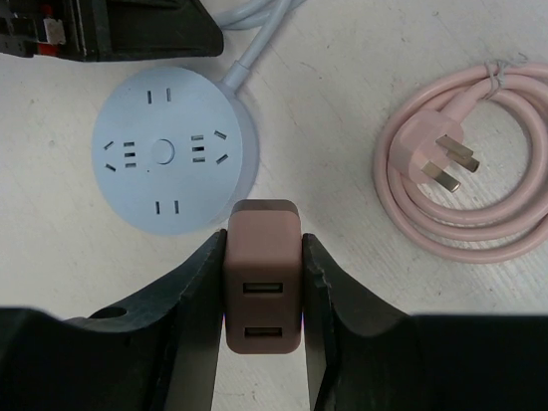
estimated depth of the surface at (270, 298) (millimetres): 121
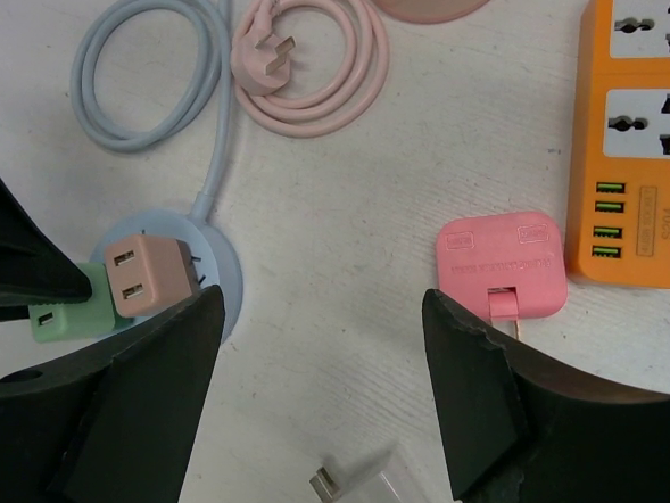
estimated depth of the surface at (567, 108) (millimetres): 248
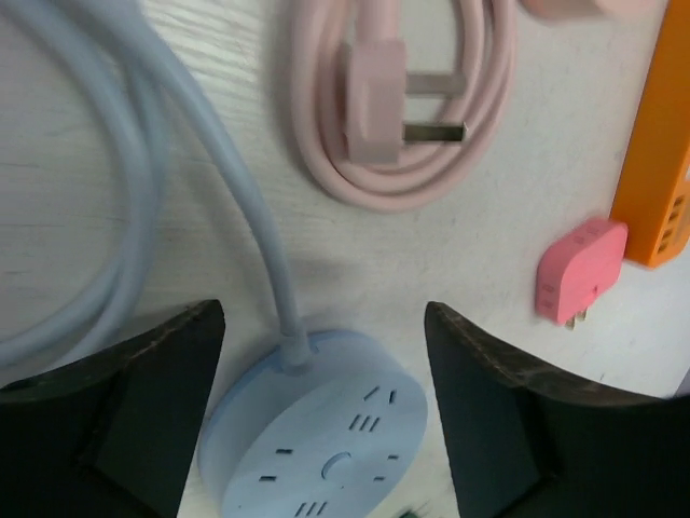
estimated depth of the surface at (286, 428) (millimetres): 153
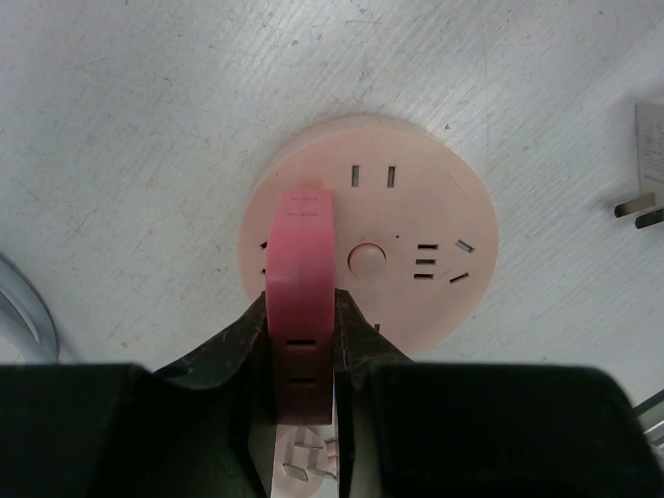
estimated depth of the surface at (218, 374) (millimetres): 73
